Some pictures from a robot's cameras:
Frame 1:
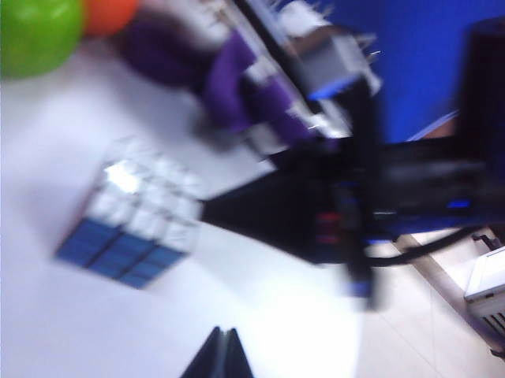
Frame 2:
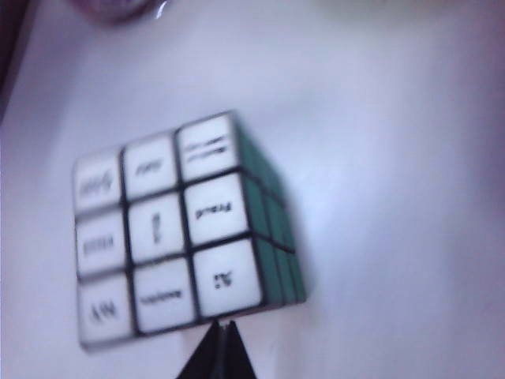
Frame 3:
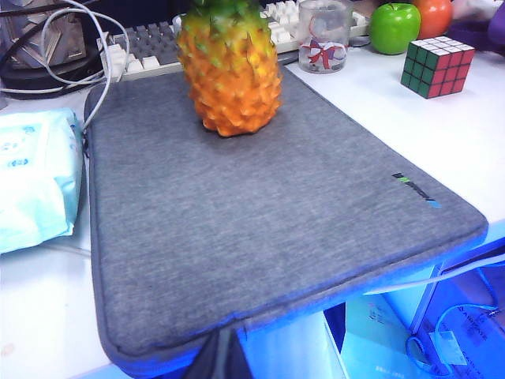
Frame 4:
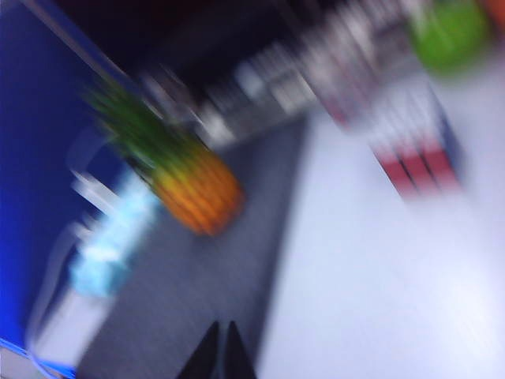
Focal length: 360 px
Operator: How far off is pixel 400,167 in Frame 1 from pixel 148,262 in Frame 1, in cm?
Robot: about 15.0 cm
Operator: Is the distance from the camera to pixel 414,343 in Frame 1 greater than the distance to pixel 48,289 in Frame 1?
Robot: yes
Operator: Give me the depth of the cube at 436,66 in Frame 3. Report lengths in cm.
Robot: about 44.3 cm
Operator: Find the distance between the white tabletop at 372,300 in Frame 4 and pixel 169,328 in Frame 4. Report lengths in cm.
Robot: about 23.3 cm
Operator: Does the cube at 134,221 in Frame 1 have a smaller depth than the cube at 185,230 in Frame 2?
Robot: no
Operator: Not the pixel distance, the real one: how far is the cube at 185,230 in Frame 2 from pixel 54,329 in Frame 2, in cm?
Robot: about 11.9 cm
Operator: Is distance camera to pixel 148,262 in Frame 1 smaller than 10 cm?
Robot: no
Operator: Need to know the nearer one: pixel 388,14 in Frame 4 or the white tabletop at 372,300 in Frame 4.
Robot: the white tabletop at 372,300 in Frame 4
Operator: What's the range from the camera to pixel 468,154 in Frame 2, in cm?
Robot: about 13.9 cm
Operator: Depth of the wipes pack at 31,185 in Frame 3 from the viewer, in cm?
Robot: about 27.3 cm
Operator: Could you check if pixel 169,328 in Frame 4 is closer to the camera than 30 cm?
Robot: no
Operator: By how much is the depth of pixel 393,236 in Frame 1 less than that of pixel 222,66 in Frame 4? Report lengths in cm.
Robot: 54.4 cm
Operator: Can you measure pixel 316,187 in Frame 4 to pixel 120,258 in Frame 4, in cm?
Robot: about 33.1 cm
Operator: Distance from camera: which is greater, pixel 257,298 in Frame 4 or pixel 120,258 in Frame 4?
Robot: pixel 120,258 in Frame 4
